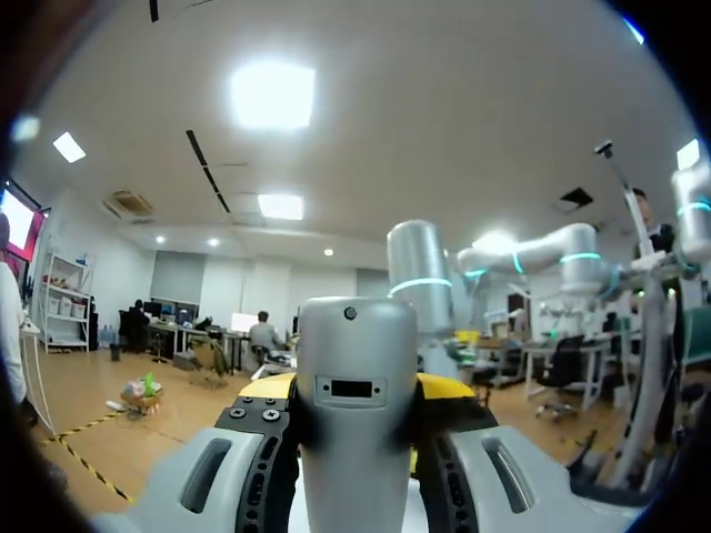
**Depth estimate for the probe located at (356,412), please. Report lengths in metres. Leave out the unit.**
0.07

**Depth estimate for the spot at (356,381), please. Report lengths in metres. Leave out the unit.**
0.07

**Depth estimate for the spot at (341,192), please. Report lengths in metres. Leave out the unit.**
2.76

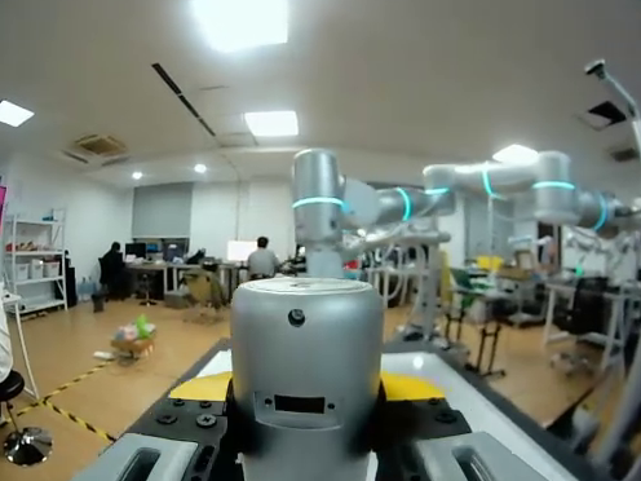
**Depth estimate for the probe located at (305,415), please. Report lengths in metres. Leave out the unit.**
0.07

**Depth estimate for the spot at (123,97), please. Report lengths in metres. Leave out the unit.**
2.00

**Depth estimate for the spot at (105,420), please. Report lengths in metres. Leave out the unit.**
0.99

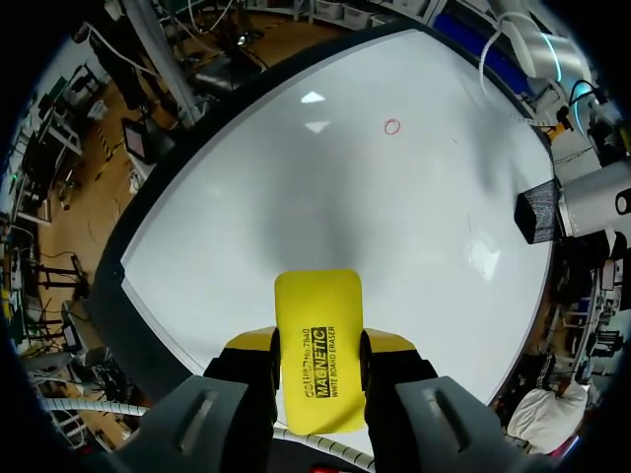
**Depth estimate for the eraser located at (317,345), please. Report lengths in metres. Leave out the unit.**
0.09

**Depth estimate for the spot at (192,269), please. Report lengths in metres. Leave out the unit.**
0.18

**Depth estimate for the spot at (424,124), please. Report lengths in metres. Leave out the unit.**
0.24

